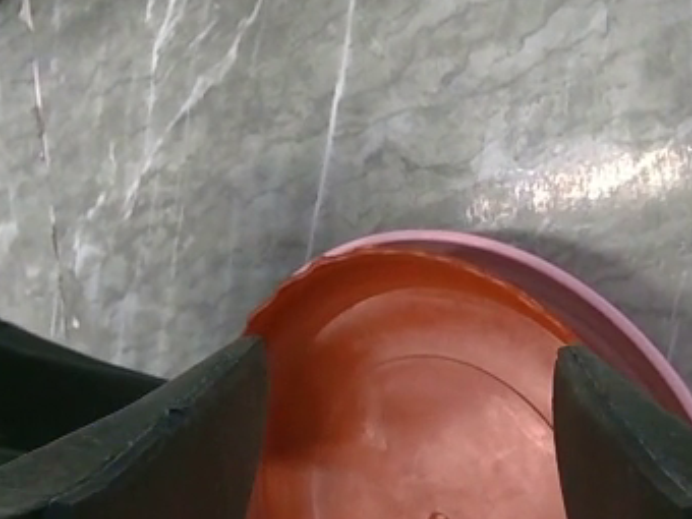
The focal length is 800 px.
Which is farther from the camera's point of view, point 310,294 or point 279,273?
point 279,273

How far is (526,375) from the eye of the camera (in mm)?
219

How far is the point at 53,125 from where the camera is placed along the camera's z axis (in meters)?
0.41

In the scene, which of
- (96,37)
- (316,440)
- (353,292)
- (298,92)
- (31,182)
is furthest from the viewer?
(31,182)

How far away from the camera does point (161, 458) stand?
0.321 ft

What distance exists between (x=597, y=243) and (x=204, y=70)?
0.613 ft

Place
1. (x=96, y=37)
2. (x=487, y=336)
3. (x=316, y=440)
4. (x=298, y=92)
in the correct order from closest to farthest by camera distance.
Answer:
1. (x=487, y=336)
2. (x=316, y=440)
3. (x=298, y=92)
4. (x=96, y=37)

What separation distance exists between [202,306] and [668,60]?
21.7 cm

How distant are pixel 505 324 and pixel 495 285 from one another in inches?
0.66

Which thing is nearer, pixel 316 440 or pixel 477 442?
pixel 477 442

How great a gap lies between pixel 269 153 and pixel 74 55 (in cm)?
13.9

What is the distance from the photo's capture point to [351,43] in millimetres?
295

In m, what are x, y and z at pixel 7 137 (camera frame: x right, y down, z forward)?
(-0.178, -0.065, 0.441)

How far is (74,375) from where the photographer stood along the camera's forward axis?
279 millimetres

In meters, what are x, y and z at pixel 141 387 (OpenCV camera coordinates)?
(-0.070, 0.044, 0.283)

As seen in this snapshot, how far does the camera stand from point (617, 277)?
0.24 m

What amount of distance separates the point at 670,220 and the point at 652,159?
1.9cm

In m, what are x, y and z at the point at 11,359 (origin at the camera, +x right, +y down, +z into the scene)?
(-0.110, 0.033, 0.276)

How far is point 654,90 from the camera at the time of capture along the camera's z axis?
0.741ft

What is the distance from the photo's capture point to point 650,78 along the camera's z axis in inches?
8.91

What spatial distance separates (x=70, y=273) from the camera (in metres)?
0.41

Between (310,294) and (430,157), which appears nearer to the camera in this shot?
(310,294)

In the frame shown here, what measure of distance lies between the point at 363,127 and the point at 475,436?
121mm
